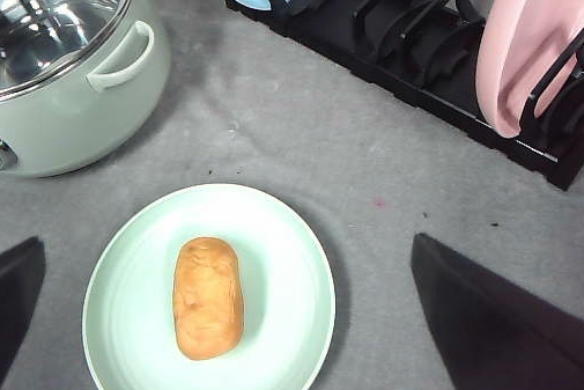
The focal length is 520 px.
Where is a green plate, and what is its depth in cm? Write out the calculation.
Location: (126, 313)
Opposite edges: (84, 295), (334, 295)
Size in pixels = 334 − 84 = 250 px
Actual size ≈ 19.9 cm
Distance = focal length × actual size ÷ size in pixels = 520 × 19.9 ÷ 250 = 41.4 cm
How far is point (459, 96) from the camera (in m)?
0.491
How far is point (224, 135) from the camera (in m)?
0.525
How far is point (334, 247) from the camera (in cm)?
43.9
